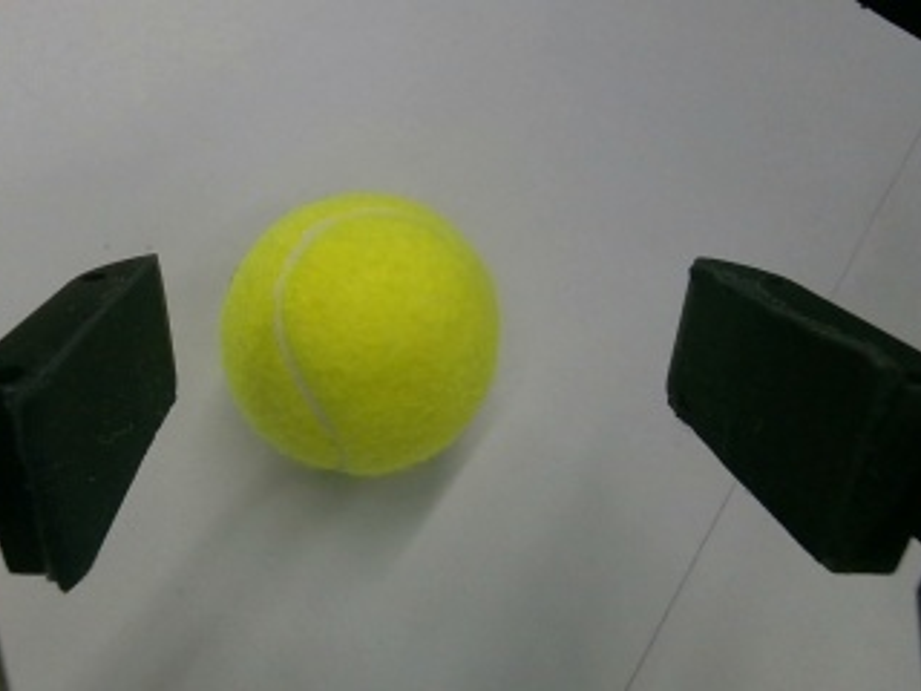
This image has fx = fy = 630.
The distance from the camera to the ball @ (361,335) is 12.1 cm.
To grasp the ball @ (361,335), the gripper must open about 6.1 cm.
